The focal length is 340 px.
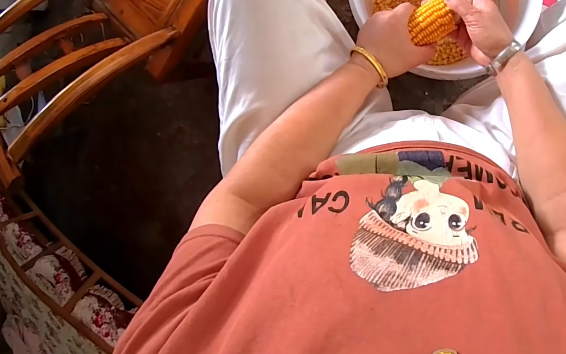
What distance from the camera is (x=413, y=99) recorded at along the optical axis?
2.596 ft

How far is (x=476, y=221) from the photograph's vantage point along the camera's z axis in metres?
0.217

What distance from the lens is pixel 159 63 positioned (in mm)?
620

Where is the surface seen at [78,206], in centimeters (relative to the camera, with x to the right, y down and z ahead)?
(-99.2, 14.3, 138.8)

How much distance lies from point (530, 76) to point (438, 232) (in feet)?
0.772

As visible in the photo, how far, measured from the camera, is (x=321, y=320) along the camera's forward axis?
0.189 meters

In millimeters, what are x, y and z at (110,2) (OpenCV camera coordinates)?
(-431, -376, 634)

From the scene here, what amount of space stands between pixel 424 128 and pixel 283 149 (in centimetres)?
16.0

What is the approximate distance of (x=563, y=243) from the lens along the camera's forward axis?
0.836ft

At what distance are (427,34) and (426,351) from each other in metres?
0.361

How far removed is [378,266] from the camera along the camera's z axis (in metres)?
0.210

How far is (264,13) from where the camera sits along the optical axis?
0.358m

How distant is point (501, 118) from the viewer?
36.0 cm

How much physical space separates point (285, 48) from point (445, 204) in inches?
9.84

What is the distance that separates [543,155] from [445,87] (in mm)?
555

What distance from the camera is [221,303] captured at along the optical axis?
0.718 ft

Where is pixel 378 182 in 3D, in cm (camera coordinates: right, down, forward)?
(8.1, 0.5, 28.2)
